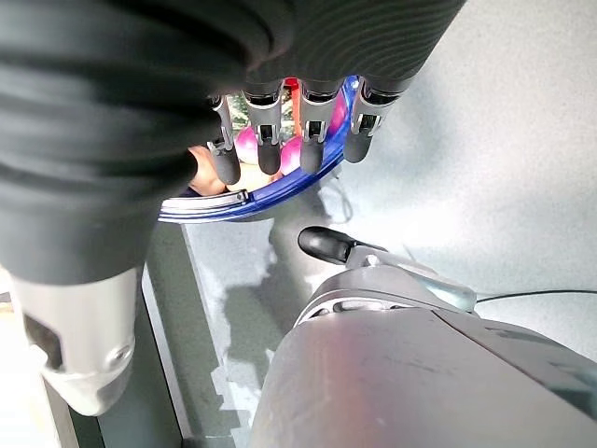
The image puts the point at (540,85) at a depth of 530 mm.
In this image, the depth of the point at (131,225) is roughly 51 mm.
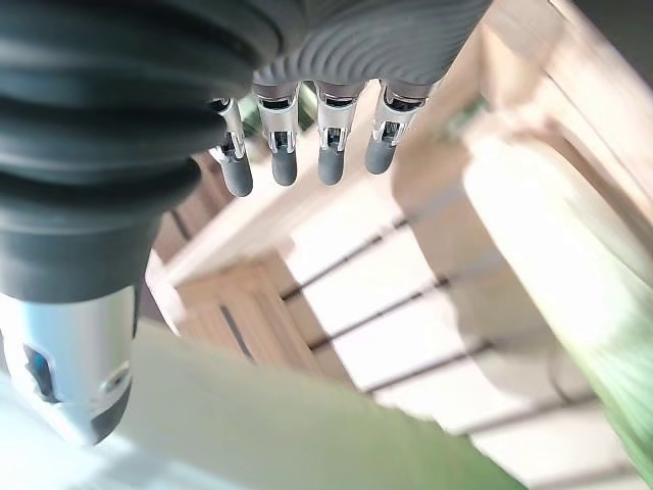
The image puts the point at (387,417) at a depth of 182 mm.
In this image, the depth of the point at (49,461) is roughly 137 mm.
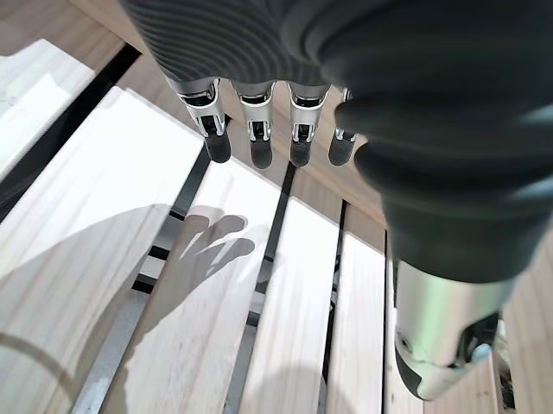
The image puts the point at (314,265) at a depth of 293 mm.
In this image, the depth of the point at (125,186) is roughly 201 mm.
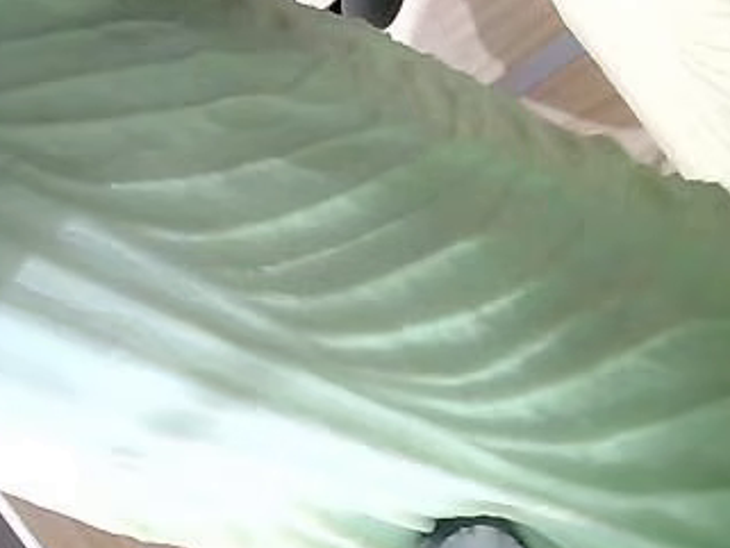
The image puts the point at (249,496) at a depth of 119 mm.
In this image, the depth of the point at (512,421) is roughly 114 mm.
